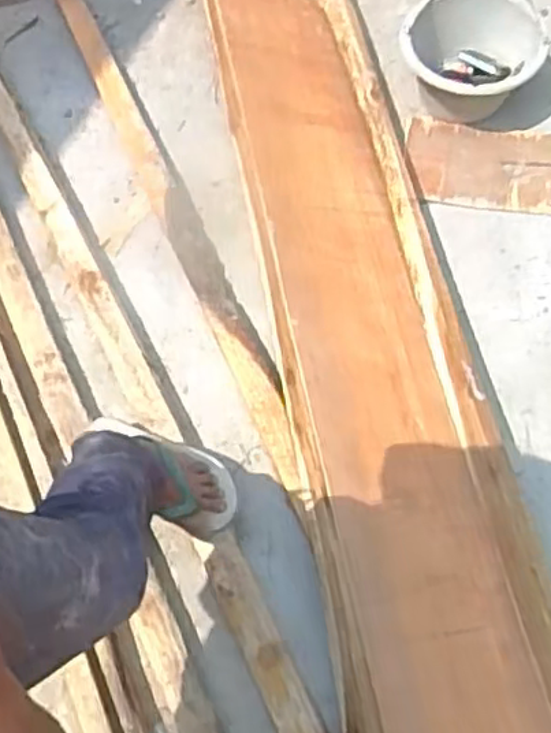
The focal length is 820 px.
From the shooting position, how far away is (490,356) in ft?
4.933

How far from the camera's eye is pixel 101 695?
4.019 ft

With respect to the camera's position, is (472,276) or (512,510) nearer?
(512,510)

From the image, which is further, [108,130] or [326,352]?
[108,130]

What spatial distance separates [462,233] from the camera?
1.583 meters

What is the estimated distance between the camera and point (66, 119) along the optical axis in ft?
5.618

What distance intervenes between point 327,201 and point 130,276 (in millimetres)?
402

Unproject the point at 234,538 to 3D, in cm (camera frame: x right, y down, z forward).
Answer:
(-6.7, 27.4, 132.8)

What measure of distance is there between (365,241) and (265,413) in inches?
14.18

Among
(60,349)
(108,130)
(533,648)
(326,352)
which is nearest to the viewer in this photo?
(533,648)

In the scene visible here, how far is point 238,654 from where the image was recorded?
1281 mm

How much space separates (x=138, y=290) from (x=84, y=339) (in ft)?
0.470

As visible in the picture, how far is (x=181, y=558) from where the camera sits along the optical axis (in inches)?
53.08

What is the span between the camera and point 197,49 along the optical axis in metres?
1.811

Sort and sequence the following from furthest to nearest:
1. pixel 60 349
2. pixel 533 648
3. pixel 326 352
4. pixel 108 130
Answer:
pixel 108 130 → pixel 60 349 → pixel 326 352 → pixel 533 648

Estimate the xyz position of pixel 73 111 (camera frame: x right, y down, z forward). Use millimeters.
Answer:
(-439, -553, 1724)

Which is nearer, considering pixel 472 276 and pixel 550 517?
pixel 550 517

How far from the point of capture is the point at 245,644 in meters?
1.275

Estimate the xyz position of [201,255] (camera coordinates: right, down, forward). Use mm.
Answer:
(-141, -212, 1543)

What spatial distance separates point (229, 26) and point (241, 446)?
0.871 metres

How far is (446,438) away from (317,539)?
27.0 cm

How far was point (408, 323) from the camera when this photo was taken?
4.716 ft

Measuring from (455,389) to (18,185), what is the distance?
96.5 centimetres
